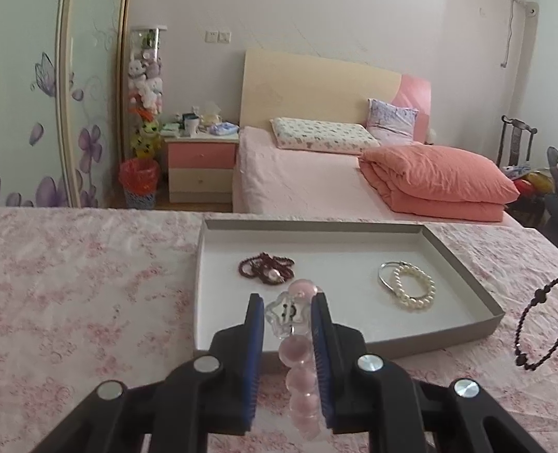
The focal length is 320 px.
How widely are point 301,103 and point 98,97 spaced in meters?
1.38

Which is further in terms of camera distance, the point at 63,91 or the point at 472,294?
the point at 63,91

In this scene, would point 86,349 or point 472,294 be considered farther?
point 472,294

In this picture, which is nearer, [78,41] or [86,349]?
[86,349]

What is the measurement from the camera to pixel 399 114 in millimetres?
2161

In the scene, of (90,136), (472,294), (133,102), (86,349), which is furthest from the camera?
(133,102)

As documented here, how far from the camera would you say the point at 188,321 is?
0.957 feet

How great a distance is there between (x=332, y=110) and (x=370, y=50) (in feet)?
1.90

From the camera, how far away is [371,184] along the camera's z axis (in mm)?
1532

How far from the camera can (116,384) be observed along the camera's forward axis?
0.07 m

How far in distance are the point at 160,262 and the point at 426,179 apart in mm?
1154

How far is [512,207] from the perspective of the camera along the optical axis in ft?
6.63

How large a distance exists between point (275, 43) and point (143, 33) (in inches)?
36.06

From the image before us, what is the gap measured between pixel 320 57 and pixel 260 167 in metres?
1.14

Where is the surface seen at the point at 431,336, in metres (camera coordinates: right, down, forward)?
(0.142, 0.103, 0.259)

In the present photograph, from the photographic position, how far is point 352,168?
170.6 centimetres

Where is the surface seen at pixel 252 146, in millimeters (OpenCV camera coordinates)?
(-157, -474, 1840)

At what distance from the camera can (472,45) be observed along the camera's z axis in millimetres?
2114

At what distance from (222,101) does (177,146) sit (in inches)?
20.33

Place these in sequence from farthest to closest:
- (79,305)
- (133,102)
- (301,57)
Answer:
1. (301,57)
2. (133,102)
3. (79,305)

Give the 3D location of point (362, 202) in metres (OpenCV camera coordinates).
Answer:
(0.364, -0.106, 1.350)

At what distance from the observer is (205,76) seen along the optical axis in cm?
202.7

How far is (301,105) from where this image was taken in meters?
2.16
